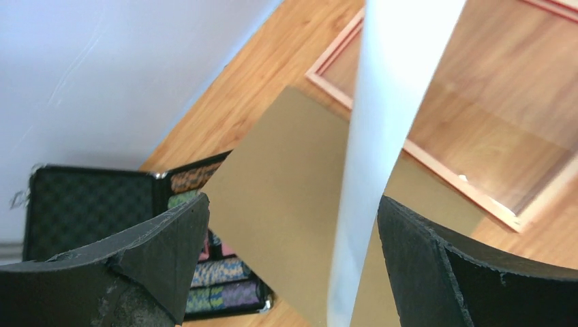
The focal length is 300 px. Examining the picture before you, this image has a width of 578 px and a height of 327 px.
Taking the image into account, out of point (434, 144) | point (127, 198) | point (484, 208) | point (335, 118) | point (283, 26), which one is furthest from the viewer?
point (283, 26)

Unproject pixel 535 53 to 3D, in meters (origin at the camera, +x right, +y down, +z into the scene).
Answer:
(0.385, -0.180, 0.464)

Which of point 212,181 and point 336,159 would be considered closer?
point 336,159

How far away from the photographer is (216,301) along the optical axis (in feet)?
1.671

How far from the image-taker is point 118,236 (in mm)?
90

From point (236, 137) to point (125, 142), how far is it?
0.245 meters

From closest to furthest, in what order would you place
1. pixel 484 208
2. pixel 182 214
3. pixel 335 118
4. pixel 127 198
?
pixel 182 214
pixel 484 208
pixel 335 118
pixel 127 198

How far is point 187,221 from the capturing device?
0.120 meters

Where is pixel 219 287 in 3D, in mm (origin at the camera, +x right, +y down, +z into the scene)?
(-133, 215, 519)

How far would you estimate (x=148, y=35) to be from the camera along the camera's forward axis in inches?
20.64

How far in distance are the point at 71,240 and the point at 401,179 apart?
562 millimetres

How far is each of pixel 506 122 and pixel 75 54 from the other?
69.0 cm

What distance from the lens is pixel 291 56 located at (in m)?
0.623

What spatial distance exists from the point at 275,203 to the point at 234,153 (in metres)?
0.129

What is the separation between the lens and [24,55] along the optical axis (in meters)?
0.421

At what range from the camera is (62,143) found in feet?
1.778

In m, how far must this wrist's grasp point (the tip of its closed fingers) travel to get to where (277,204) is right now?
0.376

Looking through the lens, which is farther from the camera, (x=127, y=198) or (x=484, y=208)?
(x=127, y=198)

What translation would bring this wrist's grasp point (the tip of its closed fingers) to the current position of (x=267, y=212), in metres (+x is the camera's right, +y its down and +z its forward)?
(-0.046, 0.065, 0.371)

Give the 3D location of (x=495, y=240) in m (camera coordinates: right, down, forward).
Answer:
(0.296, 0.110, 0.428)

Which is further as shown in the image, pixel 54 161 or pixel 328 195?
pixel 54 161

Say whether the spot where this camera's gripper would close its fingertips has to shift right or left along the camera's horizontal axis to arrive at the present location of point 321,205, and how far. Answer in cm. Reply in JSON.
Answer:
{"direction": "right", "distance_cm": 4.7}

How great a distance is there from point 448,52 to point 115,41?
22.54 inches

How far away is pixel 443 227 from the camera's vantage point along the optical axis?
0.100 meters

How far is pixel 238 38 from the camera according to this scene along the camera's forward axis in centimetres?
66.6

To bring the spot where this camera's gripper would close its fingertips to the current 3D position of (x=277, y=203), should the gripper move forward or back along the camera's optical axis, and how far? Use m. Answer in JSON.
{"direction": "forward", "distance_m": 0.372}
